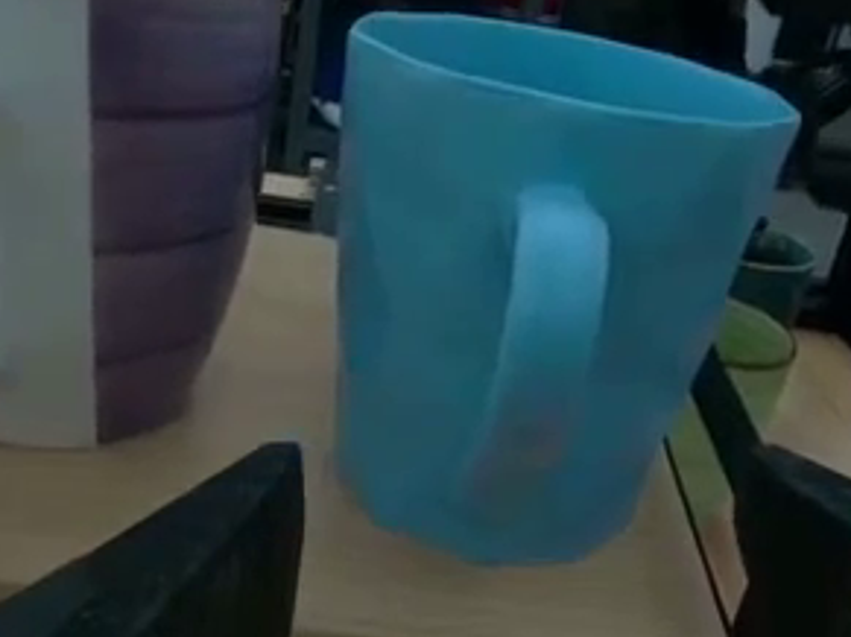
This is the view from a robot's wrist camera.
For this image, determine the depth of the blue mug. The depth is 13.7 cm.
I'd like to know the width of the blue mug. I'd say 7.6 cm.
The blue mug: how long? Somewhere around 12.2 cm.
